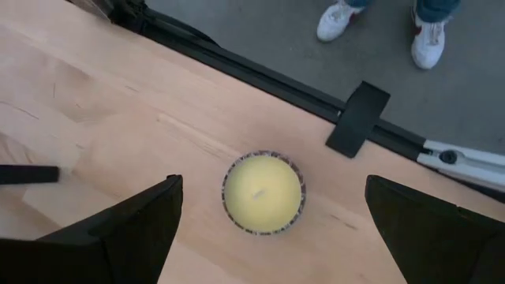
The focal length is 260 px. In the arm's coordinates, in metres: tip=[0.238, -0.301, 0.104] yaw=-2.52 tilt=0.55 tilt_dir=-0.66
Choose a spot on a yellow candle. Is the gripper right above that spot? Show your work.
Yellow candle: pixel (263, 186)
Spot straight below the gripper: (287, 189)
Offset right in the picture ≈ -0.018 m
Offset up in the picture ≈ 0.003 m
Picture right, in the arm's axes = (cos(yaw), sin(yaw)) = (cos(-2.52), sin(-2.52)) = (-0.813, -0.582)
Picture up, in the arm's axes = (-sin(yaw), cos(yaw)) = (0.582, -0.813)
Move = offset right · picture right + offset up · picture up = -0.018 · (-0.813, -0.582) + 0.003 · (0.582, -0.813) = (0.016, 0.008) m
Goal = tip + move = (0.238, -0.301) + (0.016, 0.008) = (0.254, -0.293) m
Length of the move = √(0.016² + 0.008²) = 0.018 m
Lined up (within 0.02 m)? 0.018 < 0.02, so yes
